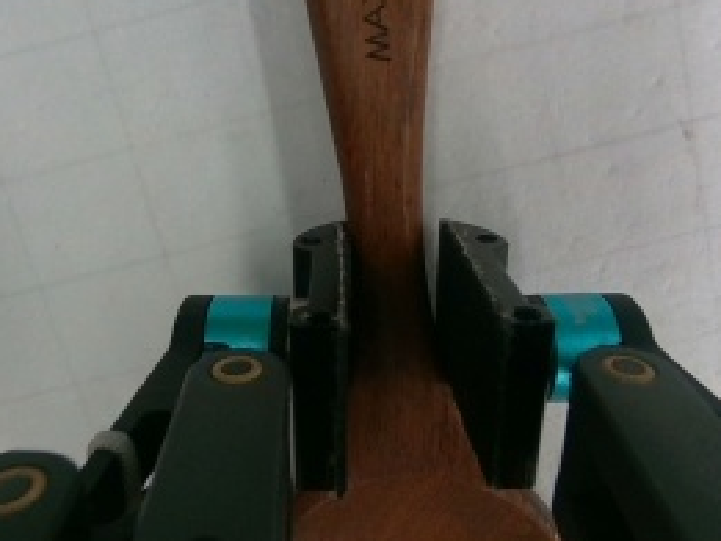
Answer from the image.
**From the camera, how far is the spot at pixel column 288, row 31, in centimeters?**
It's 9.8 centimeters away.

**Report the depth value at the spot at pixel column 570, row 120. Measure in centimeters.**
Approximately 10.4 centimeters.

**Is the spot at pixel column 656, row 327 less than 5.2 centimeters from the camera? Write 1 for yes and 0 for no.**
0

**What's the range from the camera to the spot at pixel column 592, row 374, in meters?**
That's 0.064 meters.

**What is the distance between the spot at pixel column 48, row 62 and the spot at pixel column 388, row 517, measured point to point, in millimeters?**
Approximately 91 millimeters.

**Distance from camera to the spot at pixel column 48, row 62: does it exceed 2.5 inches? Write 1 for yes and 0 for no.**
1

